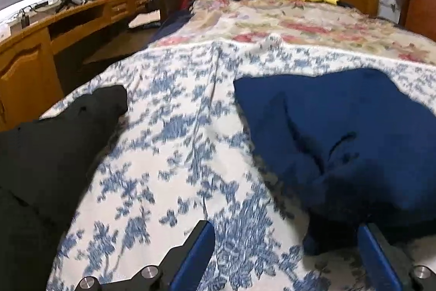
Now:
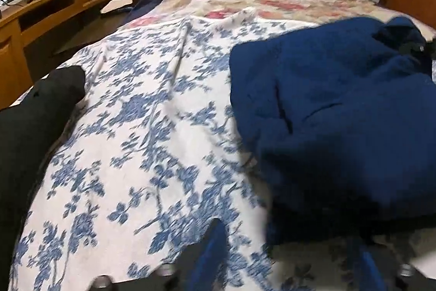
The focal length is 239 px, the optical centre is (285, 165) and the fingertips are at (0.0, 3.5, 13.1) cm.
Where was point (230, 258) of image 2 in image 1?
[266, 253]
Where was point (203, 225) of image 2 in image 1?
[243, 225]
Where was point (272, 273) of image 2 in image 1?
[297, 268]
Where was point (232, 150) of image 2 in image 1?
[265, 171]
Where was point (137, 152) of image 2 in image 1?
[182, 167]
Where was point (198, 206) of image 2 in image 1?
[239, 212]
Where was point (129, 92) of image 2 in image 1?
[168, 112]
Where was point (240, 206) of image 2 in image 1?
[273, 217]
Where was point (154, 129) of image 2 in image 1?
[198, 149]
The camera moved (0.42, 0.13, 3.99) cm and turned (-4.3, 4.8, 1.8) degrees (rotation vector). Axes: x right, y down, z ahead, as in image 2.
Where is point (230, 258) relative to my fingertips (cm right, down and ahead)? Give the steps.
Same point in image 1: (266, 253)
Lens distortion: small
Without the rotation = (266, 253) rotated by (4.3, -4.8, -1.8) degrees = (249, 235)
Parallax in y = 235 - 258 = -23 px
Pixels from centre = 235 - 165 = 70 px
Depth = (focal length * move down - pixels from centre * move ahead) / parallax = (239 * 0.13 - 70 * 3.99) / (-23) = (31.07 - 279.3) / (-23) = -248.23 / (-23) = 10.8 cm
Right of the camera ≈ -2.7 cm
Down from the camera ≈ 4.5 cm
Offset = (right, down, depth) - fingertips = (-2.7, 4.5, 10.8) - (0.0, 3.5, 13.1) = (-2.7, 1.0, -2.3) cm
Between the fingers? maybe
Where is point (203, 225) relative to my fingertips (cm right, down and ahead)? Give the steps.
Same point in image 1: (243, 225)
Lens distortion: too large to triangulate
Estimated depth ≈ 12.8 cm
Right of the camera ≈ -4.7 cm
Down from the camera ≈ 3.4 cm
Offset = (right, down, depth) - fingertips = (-4.7, 3.4, 12.8) - (0.0, 3.5, 13.1) = (-4.7, -0.1, -0.3) cm
Between the fingers? maybe
